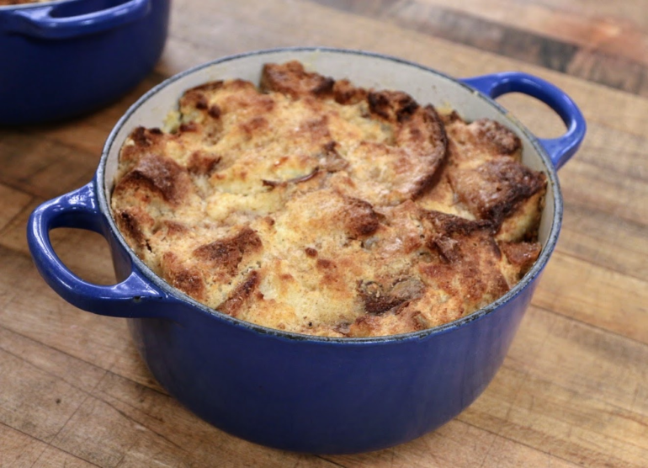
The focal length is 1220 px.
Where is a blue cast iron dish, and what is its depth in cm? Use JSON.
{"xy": [297, 364], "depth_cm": 53.7}
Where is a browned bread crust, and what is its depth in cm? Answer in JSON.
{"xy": [327, 206], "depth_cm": 60.6}
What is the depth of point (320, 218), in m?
0.60
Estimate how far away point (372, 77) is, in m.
0.70
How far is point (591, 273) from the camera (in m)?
0.72
